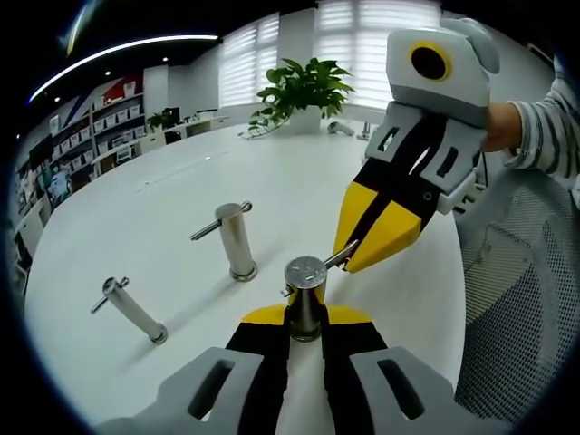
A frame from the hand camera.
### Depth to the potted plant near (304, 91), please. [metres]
0.645

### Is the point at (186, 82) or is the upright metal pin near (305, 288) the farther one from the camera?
point at (186, 82)

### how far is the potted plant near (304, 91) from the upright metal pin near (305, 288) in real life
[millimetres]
789

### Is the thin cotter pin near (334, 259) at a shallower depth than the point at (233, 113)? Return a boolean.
true

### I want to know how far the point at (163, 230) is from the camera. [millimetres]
205

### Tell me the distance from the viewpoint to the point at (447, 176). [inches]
3.3

